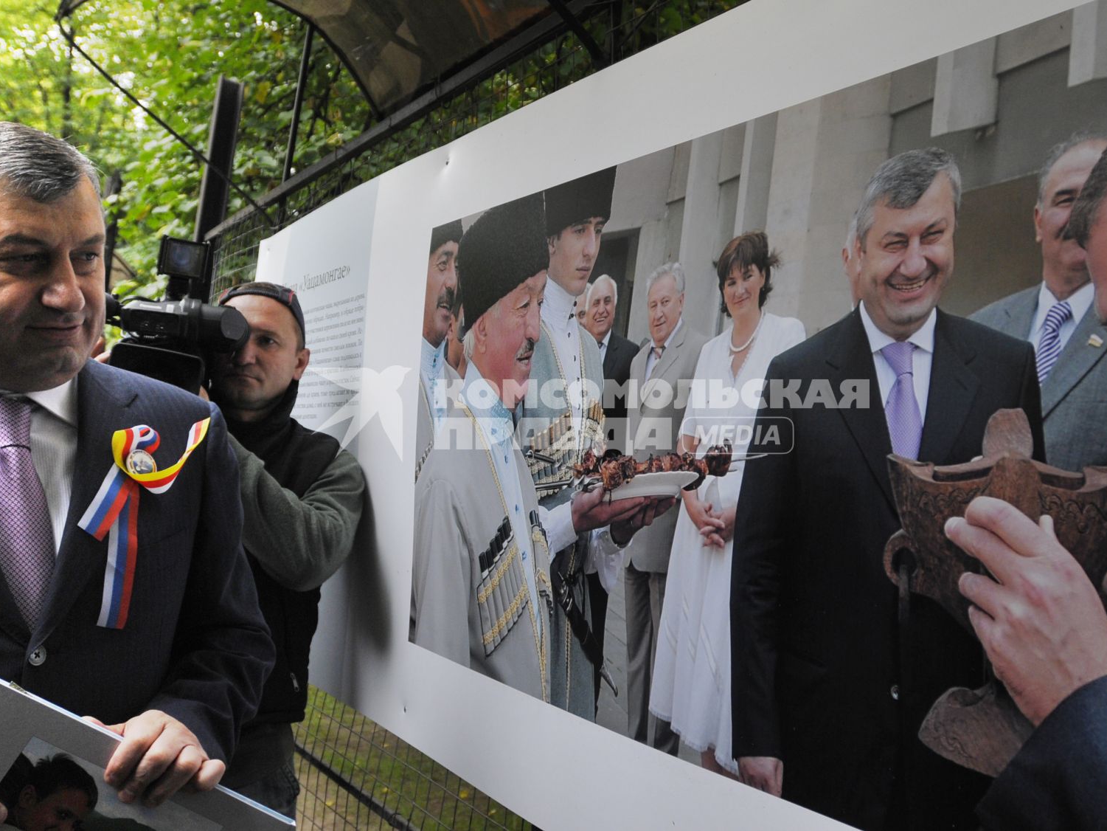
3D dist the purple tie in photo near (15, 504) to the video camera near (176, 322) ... 0.85 meters
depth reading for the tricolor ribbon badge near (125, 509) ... 1.60 meters
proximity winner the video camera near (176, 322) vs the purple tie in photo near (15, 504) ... The purple tie in photo
